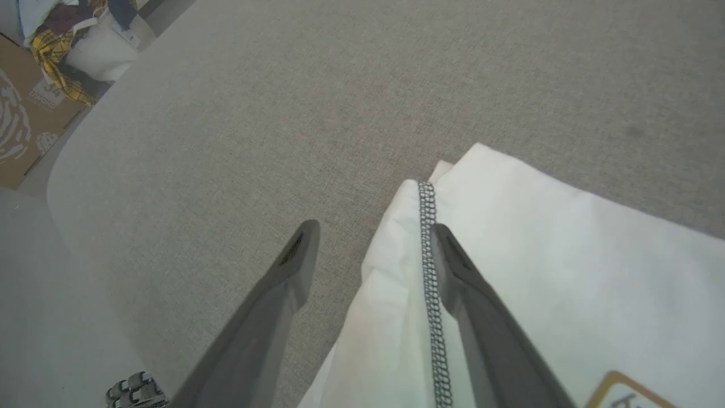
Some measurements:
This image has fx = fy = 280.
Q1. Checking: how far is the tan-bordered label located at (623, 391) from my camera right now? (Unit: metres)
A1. About 0.107m from the camera.

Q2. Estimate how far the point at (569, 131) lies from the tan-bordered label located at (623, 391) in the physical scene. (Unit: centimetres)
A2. approx 12.6cm

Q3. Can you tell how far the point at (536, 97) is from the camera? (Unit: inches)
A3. It's roughly 6.6in from the lens.

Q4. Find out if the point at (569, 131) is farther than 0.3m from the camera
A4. Nope

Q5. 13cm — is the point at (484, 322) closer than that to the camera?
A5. Yep

